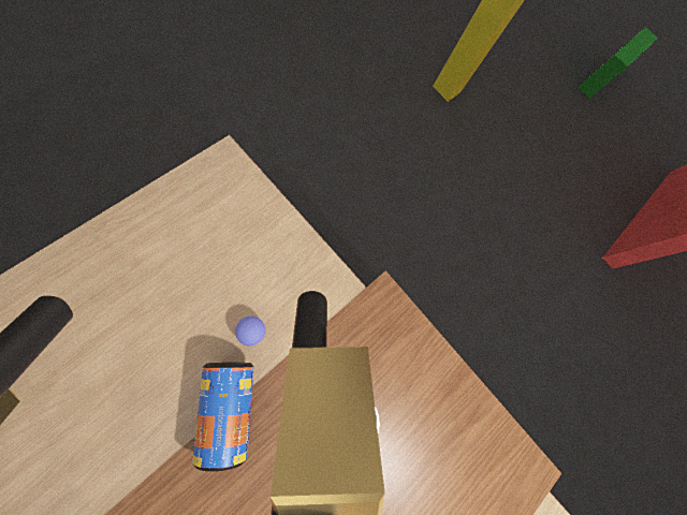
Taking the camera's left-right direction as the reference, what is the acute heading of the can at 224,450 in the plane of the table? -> about 90 degrees
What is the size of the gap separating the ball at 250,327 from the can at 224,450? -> about 0.02 meters
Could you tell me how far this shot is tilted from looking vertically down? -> about 18 degrees
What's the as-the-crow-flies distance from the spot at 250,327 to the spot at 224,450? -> about 0.15 meters
